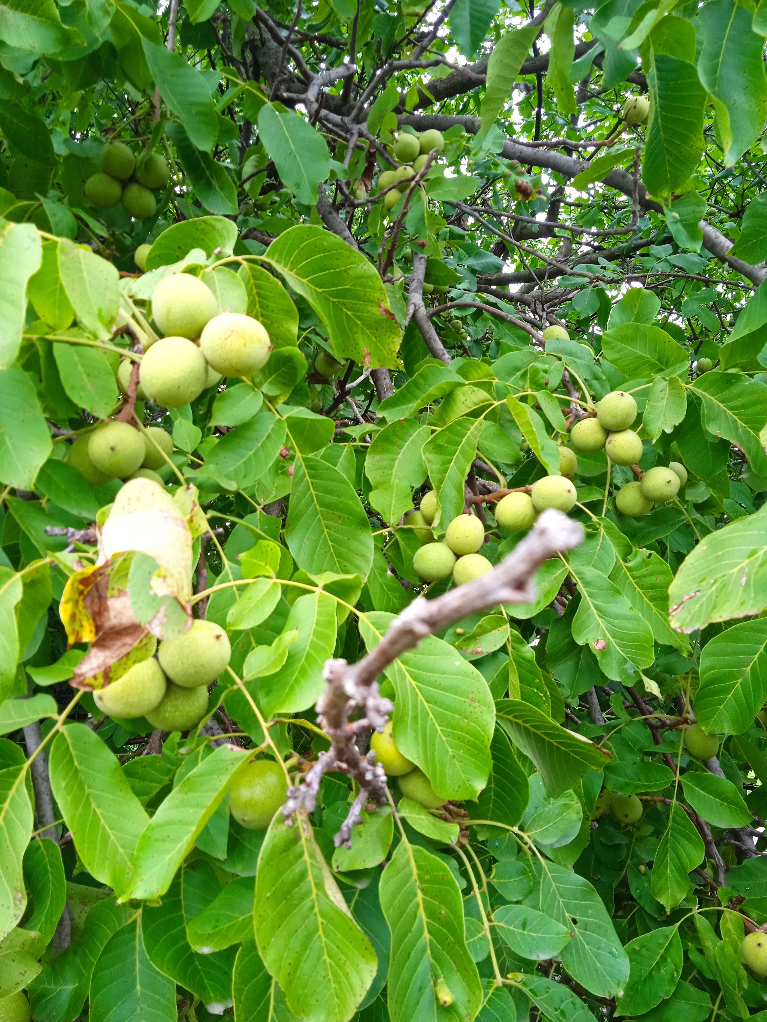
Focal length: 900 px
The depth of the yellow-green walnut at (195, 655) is 579 millimetres.
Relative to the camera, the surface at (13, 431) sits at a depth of 582 millimetres.
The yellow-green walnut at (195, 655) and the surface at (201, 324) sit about 232 millimetres from each other.
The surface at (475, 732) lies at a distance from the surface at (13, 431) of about 367 millimetres.
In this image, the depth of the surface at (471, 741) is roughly 617 millimetres.
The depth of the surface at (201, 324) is 635 millimetres.
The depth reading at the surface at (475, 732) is 617 millimetres.
